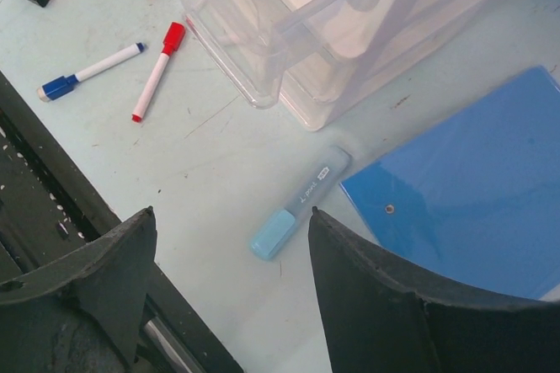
1. Seen through the back of a slide of this image, which side holds the blue plastic folder seen at (472,199), right or left?
Left
2. For someone looking through this camera's viewfinder, is the blue-capped marker seen at (60,87) on their left or right?
Left
3. Would a person facing the camera need to reach to their right to get the blue plastic folder seen at (472,199)?
No
4. Which side, left or right, should the arm veer to deliberately nudge the red-capped marker seen at (176,32)?
Left
5. If x were measured rightward from the left edge, which of the red-capped marker seen at (176,32) and the image centre would have the higher x, the object or the centre?
The centre
6. A crop window starts centred on the image; to bring it closer to the blue-capped marker seen at (60,87), should it slide left or right?
Left
